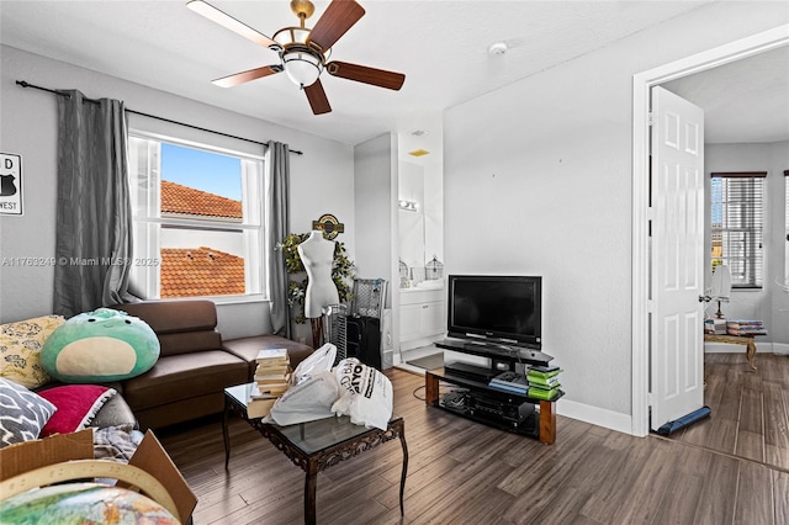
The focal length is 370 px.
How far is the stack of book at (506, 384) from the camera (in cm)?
266.9
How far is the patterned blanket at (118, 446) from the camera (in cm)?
152.4
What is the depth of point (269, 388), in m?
1.861
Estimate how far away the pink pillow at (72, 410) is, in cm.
173.7
